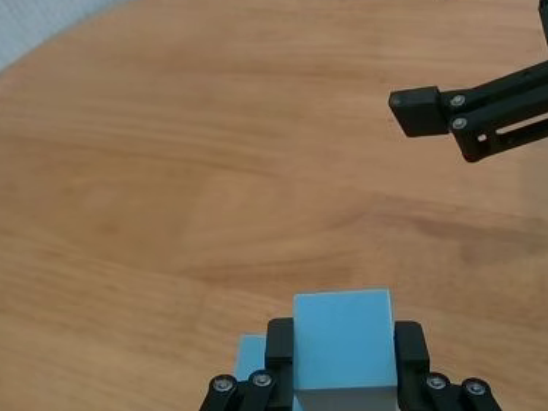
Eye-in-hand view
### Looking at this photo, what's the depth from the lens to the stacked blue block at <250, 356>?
22.0 cm

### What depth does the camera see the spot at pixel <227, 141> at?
37.4 cm

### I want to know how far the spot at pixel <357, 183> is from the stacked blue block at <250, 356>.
14.4 cm

